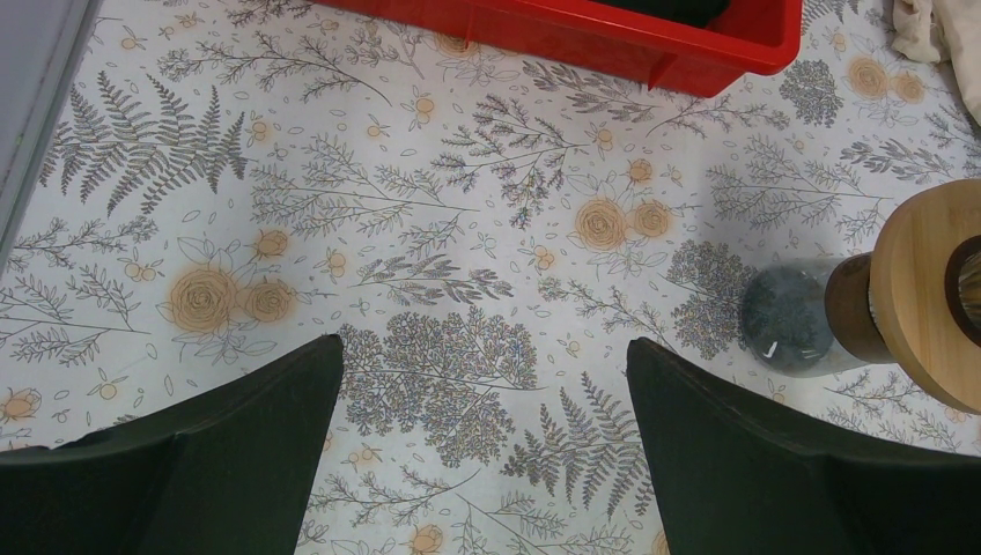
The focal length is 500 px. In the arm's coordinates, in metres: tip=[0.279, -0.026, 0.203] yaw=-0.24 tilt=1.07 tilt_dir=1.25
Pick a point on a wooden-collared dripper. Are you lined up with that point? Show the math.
Wooden-collared dripper: at (926, 289)
Going straight down, the gripper lands at: (448, 364)
Gap right in the image ≈ 0.222 m
Gap up in the image ≈ 0.033 m
Image right, in the arm's axes = (cos(yaw), sin(yaw)) = (cos(-0.24), sin(-0.24)) = (0.971, -0.238)
Image up, in the arm's axes = (-sin(yaw), cos(yaw)) = (0.238, 0.971)
Move = gap right · image right + gap up · image up = 0.222 · (0.971, -0.238) + 0.033 · (0.238, 0.971) = (0.223, -0.021) m
Target = tip + move = (0.279, -0.026) + (0.223, -0.021) = (0.502, -0.047) m
Distance to move = √(0.223² + (-0.021)²) = 0.224 m
Lined up (within 0.02 m)? 0.224 ≥ 0.02, so no
